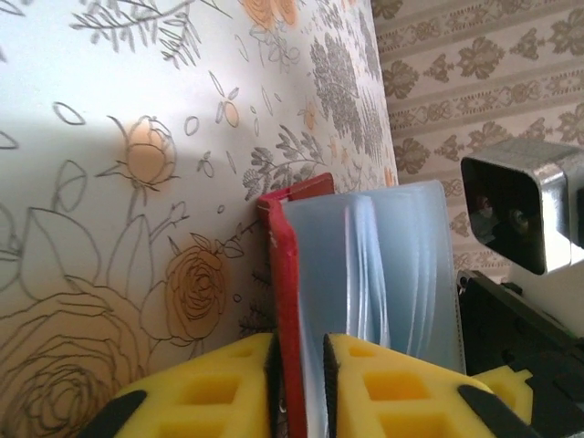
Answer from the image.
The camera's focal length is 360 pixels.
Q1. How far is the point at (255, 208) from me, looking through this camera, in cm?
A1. It's 13.8 cm away.

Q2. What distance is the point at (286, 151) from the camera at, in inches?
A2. 6.9 in from the camera.

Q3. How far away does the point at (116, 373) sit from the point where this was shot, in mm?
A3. Depth: 74 mm.

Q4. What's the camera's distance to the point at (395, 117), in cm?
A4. 66.2 cm, roughly.

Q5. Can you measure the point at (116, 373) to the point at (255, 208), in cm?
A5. It comes to 7.7 cm.

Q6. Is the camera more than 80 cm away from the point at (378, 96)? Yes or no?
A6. No.

